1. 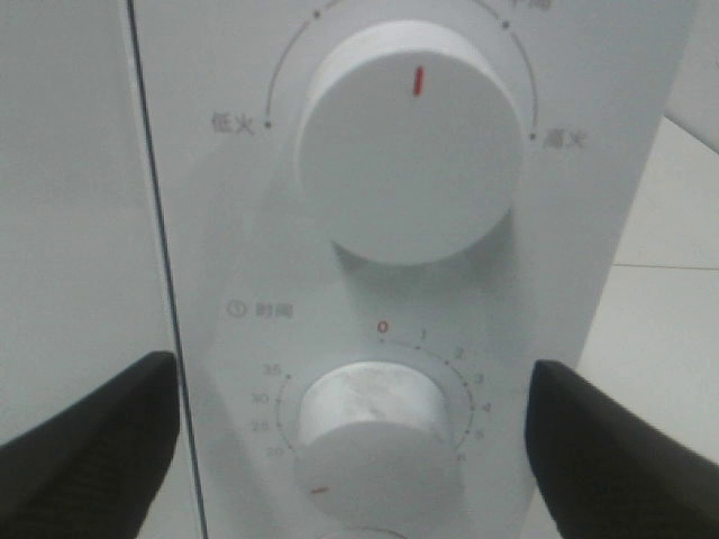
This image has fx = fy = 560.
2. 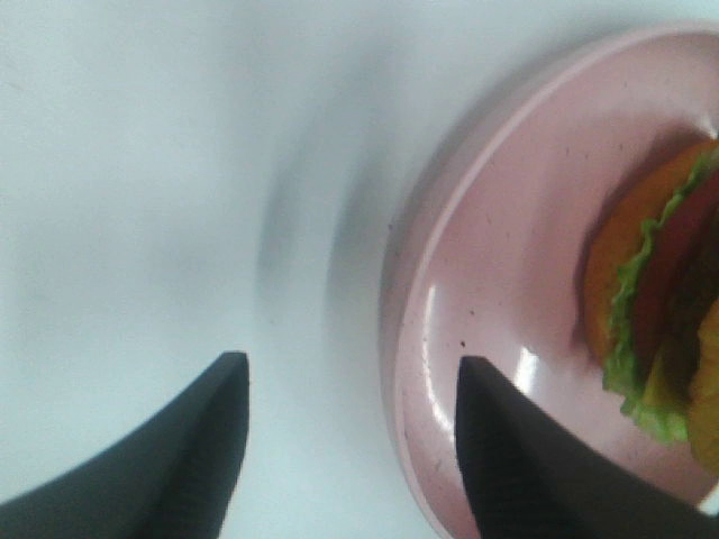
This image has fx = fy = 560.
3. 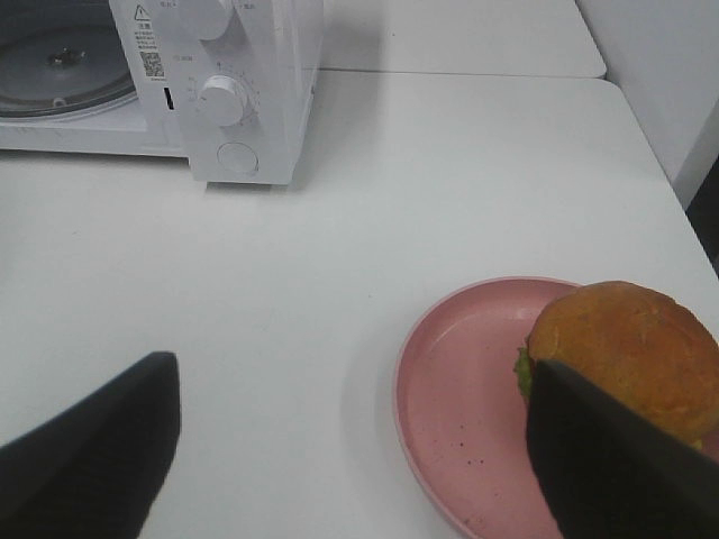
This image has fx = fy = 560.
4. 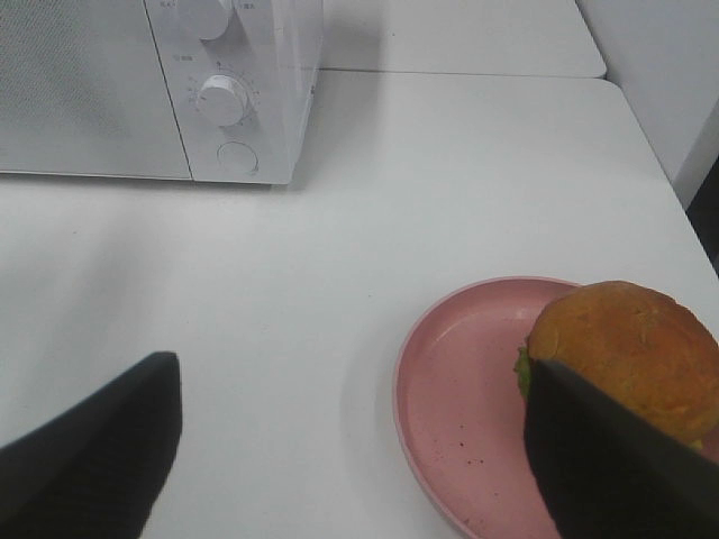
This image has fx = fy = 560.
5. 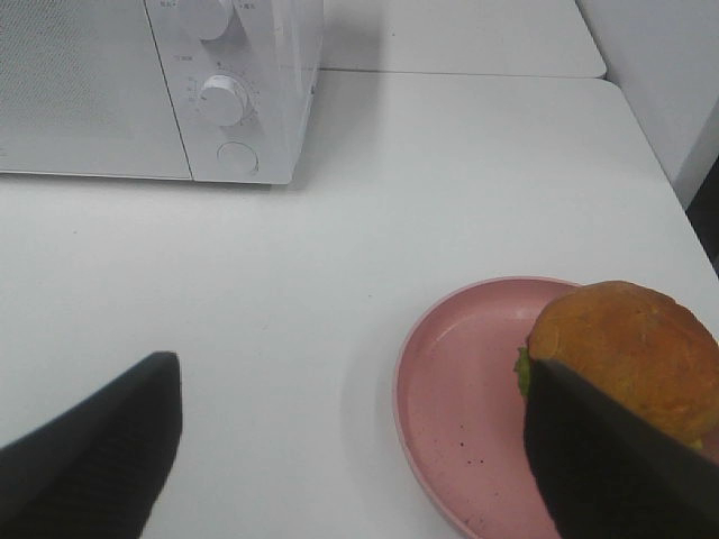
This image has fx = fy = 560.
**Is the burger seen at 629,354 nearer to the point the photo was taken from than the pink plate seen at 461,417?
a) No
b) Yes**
b

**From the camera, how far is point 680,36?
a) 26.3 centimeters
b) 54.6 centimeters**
b

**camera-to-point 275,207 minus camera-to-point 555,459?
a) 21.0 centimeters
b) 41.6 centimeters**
b

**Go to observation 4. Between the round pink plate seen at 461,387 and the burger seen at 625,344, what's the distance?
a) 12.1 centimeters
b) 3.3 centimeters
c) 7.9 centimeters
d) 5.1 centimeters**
a

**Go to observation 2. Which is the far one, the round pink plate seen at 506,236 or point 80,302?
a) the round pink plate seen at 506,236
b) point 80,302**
a

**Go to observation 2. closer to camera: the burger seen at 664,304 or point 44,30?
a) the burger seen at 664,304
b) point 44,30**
b

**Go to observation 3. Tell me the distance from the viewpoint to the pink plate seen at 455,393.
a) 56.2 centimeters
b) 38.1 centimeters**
b

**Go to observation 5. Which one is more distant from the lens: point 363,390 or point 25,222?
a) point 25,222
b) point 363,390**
a

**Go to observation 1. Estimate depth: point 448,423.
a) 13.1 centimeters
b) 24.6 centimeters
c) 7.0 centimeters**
a

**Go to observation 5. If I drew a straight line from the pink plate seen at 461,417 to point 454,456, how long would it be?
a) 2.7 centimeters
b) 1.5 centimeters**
a

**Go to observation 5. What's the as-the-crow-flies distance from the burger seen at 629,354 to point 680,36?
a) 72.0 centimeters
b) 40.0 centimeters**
b

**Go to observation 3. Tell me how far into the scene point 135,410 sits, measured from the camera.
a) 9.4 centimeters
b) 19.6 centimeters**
a

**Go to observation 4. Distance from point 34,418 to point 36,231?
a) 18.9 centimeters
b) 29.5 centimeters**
a

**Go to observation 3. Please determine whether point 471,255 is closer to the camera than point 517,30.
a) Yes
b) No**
a

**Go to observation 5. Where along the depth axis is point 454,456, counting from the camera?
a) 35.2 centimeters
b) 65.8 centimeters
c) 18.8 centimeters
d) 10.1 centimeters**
a

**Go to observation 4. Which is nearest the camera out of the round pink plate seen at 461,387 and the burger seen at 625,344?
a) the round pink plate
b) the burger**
b

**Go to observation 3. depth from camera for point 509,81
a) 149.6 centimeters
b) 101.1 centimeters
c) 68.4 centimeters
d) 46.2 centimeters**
c

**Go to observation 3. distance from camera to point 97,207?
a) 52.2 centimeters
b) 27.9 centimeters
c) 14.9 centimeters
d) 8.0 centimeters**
a

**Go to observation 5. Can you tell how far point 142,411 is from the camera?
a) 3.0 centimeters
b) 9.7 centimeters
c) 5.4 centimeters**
b

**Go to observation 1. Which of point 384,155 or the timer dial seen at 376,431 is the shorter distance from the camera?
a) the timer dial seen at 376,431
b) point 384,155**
b

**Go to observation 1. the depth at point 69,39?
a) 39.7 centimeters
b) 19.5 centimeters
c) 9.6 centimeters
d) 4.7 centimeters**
c

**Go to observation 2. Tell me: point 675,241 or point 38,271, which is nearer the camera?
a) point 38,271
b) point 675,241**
a

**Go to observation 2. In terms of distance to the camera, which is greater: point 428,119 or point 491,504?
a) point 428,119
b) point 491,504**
a

